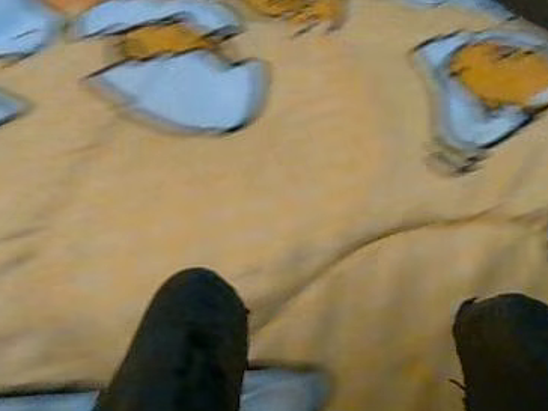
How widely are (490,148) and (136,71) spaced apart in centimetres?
27.5

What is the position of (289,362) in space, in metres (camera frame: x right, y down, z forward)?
(0.009, 0.091, 0.349)

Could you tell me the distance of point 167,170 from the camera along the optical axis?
376mm

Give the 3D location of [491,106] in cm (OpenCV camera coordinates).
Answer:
(18.1, -8.2, 50.9)

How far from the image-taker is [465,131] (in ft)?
1.557

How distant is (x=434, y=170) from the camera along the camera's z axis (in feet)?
1.428

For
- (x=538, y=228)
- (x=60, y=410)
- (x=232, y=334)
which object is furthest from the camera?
(x=538, y=228)

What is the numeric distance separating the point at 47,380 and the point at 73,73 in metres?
0.246

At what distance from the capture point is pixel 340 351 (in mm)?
363

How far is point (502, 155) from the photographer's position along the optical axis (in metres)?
0.459

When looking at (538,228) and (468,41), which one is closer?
(538,228)

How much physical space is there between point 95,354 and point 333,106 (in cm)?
26.1

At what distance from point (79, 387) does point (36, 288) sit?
0.055m

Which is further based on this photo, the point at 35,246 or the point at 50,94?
the point at 50,94

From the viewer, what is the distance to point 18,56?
0.485 m

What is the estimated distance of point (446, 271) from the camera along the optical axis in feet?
1.300

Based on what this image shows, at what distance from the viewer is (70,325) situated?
317 mm

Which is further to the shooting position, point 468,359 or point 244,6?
point 244,6

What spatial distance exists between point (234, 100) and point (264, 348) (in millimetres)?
208

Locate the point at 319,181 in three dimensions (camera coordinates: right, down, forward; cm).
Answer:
(3.1, -1.5, 40.5)

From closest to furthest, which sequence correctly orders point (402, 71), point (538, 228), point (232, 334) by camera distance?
point (232, 334) → point (538, 228) → point (402, 71)

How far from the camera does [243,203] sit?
37.2cm

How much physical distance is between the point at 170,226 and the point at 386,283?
13.8 cm
